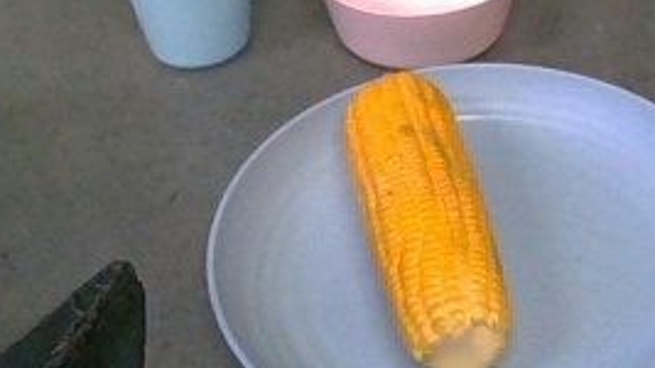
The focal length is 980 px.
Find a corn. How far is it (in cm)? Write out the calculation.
Location: (423, 207)
Endpoints: (368, 241), (484, 211)
Size in pixels = sqrt((484 - 368)**2 + (241 - 211)**2) = 120 px
Real size ~ 4.7 cm
Distance = focal length * real size / size in pixels = 980 * 4.7 / 120 = 38.4 cm
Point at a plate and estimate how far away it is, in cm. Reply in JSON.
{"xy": [629, 236], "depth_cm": 42.0}
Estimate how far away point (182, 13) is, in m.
0.516
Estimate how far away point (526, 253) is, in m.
0.413
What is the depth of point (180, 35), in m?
0.526
